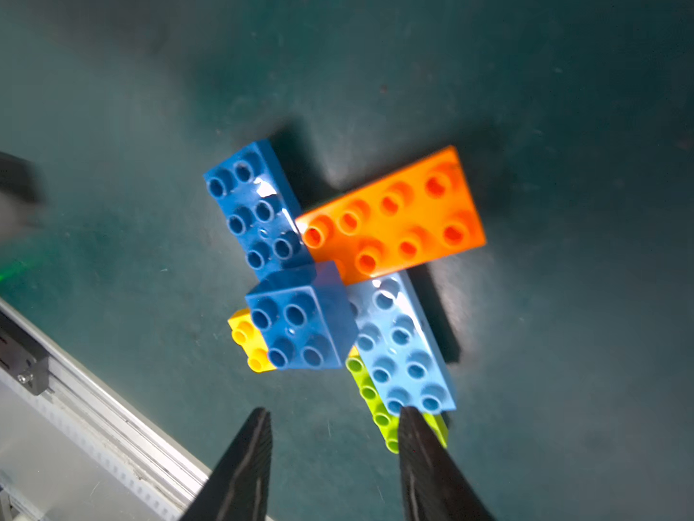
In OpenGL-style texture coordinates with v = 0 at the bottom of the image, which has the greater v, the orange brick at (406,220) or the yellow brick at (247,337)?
the orange brick

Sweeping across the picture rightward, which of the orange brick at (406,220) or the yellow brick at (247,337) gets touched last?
the orange brick

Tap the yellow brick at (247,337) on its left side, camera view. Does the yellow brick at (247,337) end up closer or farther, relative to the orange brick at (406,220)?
closer

